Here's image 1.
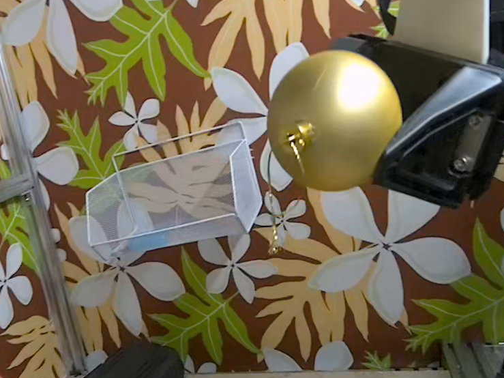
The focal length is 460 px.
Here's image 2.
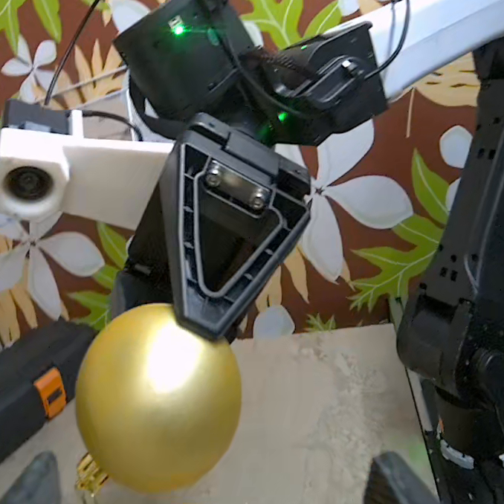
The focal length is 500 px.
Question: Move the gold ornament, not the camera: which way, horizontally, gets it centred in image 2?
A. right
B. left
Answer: A

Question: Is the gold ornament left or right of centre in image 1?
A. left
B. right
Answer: B

